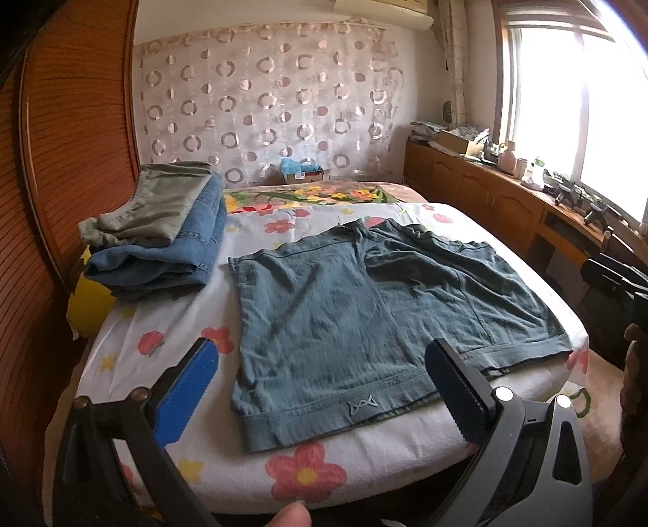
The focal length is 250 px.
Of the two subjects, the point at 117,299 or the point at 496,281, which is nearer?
the point at 117,299

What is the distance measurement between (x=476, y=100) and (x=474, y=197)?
986mm

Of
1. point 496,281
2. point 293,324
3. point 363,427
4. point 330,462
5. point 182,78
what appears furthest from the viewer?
point 182,78

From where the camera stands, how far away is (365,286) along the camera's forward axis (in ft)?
0.96

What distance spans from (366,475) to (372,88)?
7.582 feet

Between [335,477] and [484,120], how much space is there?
2324 millimetres

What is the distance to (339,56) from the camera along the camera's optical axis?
147.2cm

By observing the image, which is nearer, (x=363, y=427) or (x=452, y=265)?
(x=363, y=427)

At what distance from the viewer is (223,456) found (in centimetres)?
13.4

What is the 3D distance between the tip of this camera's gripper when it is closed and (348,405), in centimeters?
8.5

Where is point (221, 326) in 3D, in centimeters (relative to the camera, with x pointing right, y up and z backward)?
(-10.6, -6.0, -24.2)

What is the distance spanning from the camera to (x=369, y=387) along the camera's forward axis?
0.19 metres

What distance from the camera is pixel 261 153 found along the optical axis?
6.131 feet

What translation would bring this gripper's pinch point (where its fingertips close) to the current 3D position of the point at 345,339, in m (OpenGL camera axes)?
(0.023, -0.032, -0.097)

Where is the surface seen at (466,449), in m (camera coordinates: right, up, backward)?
(0.119, -0.149, -0.138)

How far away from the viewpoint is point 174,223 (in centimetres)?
24.8

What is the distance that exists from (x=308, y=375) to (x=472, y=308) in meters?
0.21

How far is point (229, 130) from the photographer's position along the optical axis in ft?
5.53

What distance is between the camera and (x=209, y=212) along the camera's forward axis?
314 millimetres

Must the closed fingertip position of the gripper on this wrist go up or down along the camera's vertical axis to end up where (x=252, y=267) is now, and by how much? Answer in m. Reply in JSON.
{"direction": "up", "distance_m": 0.037}

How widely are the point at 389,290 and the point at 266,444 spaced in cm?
21.5

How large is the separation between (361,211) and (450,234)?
0.601ft

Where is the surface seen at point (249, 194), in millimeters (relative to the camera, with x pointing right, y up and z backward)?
(-414, 424, -1330)

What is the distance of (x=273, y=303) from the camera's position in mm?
269

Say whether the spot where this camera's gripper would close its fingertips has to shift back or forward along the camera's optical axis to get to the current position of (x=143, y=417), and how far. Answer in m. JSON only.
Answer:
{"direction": "back", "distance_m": 0.082}

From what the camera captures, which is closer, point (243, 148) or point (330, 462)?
point (330, 462)

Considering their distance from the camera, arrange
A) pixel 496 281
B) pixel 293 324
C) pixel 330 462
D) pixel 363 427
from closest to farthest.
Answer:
pixel 330 462 < pixel 363 427 < pixel 293 324 < pixel 496 281
